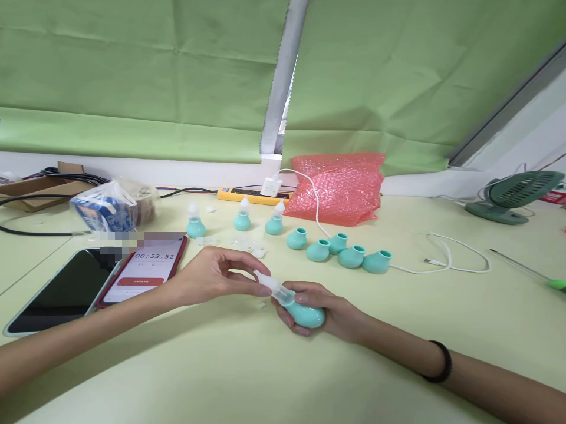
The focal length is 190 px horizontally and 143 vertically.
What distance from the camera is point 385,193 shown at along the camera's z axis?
0.779 metres

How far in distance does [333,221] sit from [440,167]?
0.527 m

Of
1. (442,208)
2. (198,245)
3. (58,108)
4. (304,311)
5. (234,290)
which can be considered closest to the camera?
(234,290)

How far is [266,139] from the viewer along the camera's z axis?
576 millimetres

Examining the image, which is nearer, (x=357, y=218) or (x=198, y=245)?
(x=198, y=245)

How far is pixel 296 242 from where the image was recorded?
369mm

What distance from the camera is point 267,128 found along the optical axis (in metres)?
0.554

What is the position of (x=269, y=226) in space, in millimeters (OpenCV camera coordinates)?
(-31, 40, 397)

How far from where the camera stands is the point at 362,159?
1.736 feet

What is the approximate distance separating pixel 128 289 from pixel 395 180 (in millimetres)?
839

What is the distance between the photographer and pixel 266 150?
0.594m

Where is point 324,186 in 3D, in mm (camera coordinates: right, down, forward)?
(95, -82, 482)

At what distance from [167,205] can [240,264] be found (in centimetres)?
33.1

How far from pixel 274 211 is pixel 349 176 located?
224mm

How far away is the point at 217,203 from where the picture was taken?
1.553 feet

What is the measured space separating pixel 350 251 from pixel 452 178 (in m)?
0.711

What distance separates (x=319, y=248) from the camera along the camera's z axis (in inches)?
13.39

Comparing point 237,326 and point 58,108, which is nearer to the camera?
point 237,326

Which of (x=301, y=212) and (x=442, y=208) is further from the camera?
(x=442, y=208)

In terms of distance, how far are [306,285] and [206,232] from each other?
23.3cm

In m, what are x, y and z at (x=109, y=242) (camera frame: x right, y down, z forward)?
(-0.299, 0.071, 0.273)

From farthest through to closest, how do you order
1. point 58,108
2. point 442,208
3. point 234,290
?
1. point 442,208
2. point 58,108
3. point 234,290

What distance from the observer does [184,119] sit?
48.9 cm
